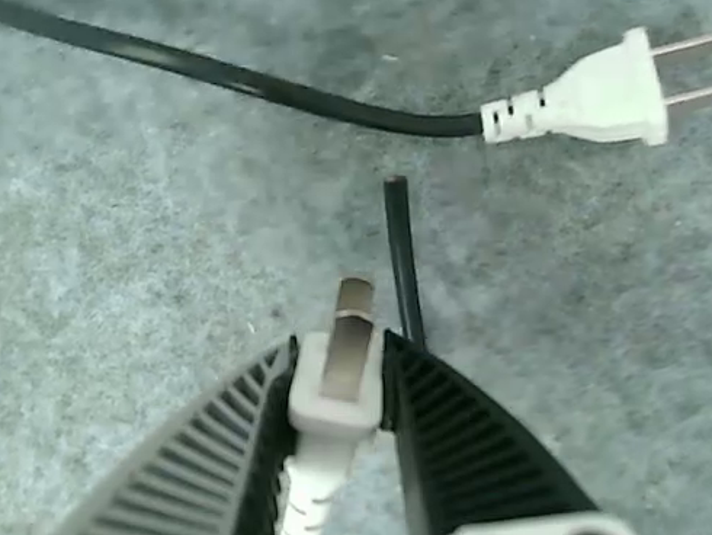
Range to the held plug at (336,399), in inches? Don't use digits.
four inches
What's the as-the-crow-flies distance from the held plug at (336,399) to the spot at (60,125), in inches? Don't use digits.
four inches
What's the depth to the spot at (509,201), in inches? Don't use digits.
six inches
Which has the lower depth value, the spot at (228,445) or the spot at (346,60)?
the spot at (228,445)
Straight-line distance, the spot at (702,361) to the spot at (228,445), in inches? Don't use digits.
five inches
